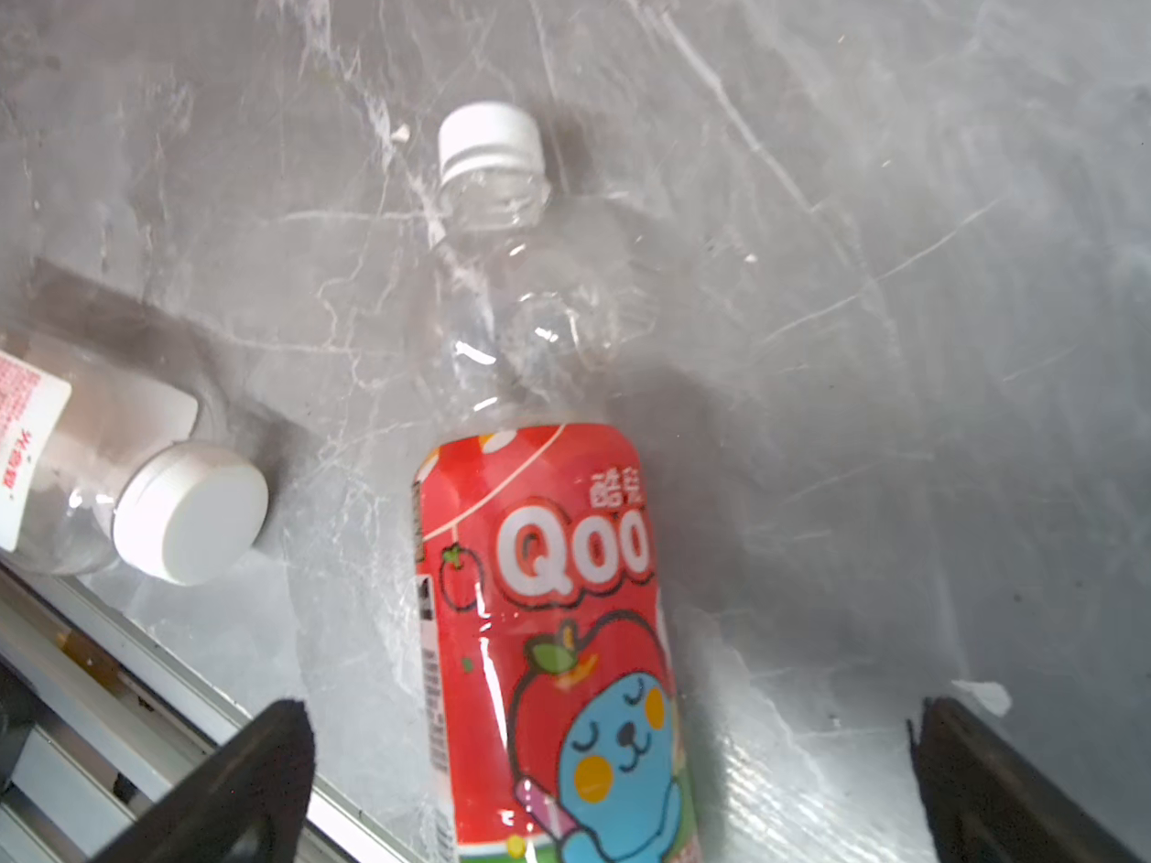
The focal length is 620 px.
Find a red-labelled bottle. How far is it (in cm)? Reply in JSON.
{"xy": [553, 608], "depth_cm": 13.2}
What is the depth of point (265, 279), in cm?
23.6
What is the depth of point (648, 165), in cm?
20.3
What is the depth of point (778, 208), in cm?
19.0
